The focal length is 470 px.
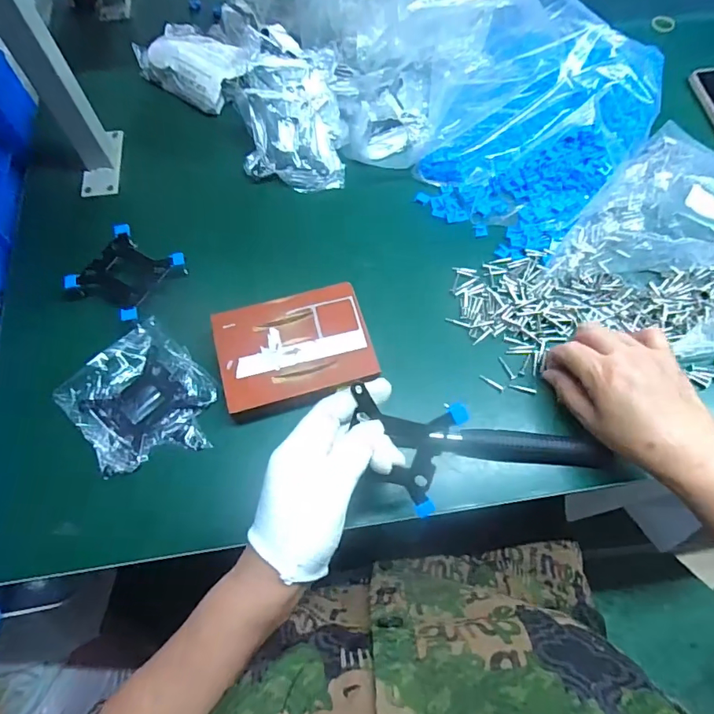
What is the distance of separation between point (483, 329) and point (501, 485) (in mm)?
149

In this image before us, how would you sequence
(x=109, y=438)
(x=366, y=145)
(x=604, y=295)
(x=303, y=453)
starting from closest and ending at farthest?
(x=303, y=453), (x=109, y=438), (x=604, y=295), (x=366, y=145)

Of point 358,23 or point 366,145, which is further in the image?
point 358,23

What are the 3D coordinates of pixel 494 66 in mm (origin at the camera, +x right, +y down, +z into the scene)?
(164, -347, 564)

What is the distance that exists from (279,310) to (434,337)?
153 millimetres

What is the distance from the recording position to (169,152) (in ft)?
1.858

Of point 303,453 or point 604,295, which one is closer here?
point 303,453

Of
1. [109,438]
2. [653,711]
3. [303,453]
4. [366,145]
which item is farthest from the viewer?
[366,145]

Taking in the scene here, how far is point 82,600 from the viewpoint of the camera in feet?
2.429

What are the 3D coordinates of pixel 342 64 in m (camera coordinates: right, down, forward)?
(-0.019, -0.373, 0.602)

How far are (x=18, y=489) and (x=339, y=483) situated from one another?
323 millimetres

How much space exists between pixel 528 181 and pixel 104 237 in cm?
47.3

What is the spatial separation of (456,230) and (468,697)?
0.418 meters

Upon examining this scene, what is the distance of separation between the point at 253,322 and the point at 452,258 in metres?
0.219

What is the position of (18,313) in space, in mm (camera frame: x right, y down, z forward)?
(-335, -43, 467)

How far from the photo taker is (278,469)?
1.040 ft

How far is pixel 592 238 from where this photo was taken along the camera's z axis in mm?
505

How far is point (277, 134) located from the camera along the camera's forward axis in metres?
0.523

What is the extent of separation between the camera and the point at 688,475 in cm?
33.7

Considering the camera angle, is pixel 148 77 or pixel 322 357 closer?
pixel 322 357

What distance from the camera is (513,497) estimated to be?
1.368 ft

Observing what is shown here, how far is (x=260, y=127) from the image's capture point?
0.524m

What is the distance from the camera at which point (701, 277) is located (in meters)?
0.490
